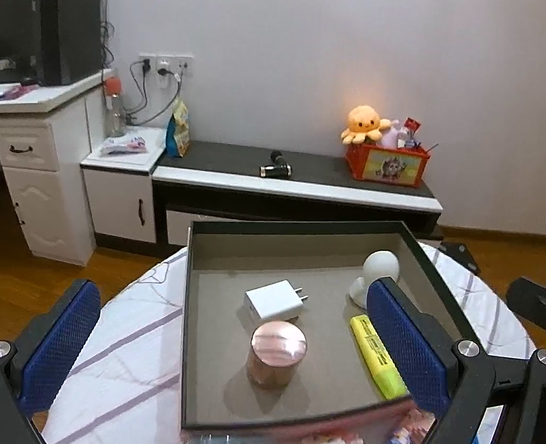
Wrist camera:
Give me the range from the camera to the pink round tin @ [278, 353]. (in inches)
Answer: 9.7 inches
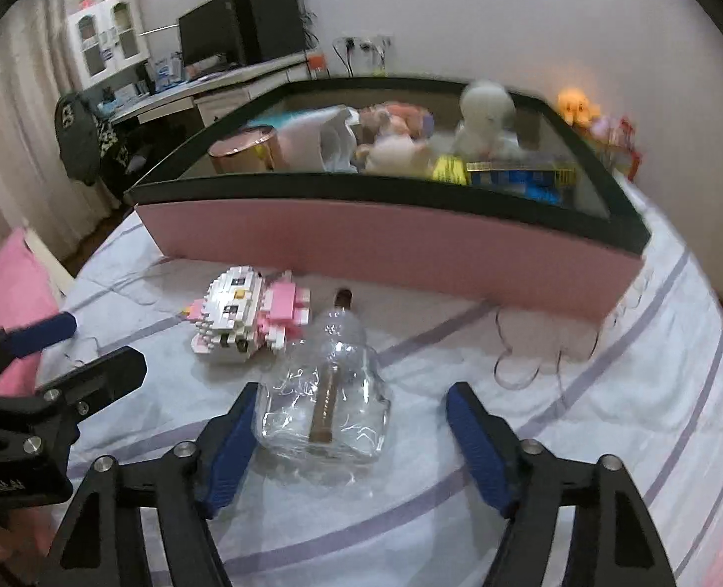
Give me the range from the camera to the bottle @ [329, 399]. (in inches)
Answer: 3.7 inches
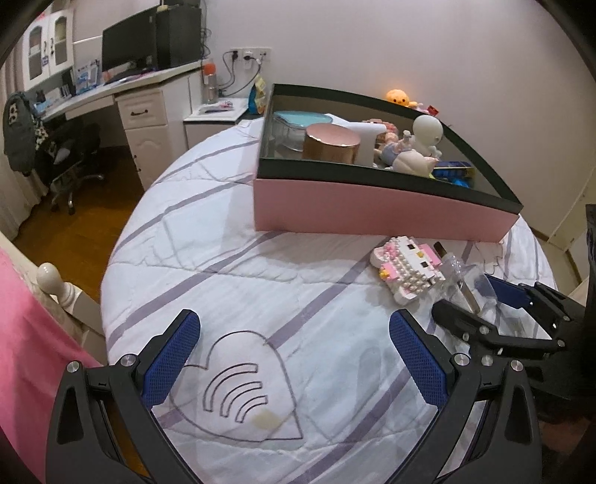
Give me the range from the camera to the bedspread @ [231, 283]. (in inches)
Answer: 5.3 inches
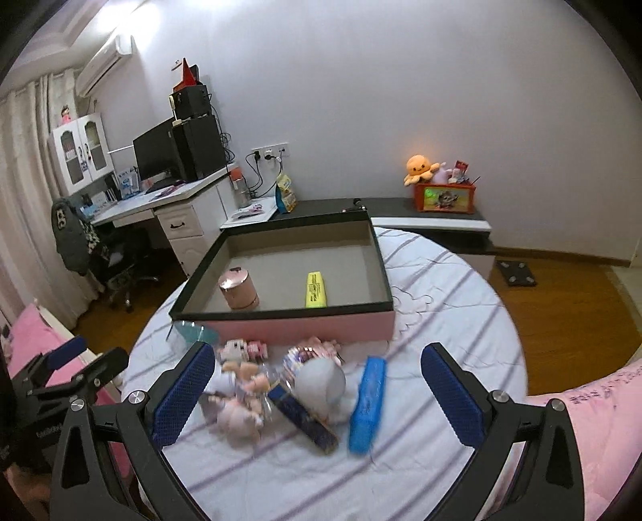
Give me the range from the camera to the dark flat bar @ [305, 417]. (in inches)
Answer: 7.5 inches
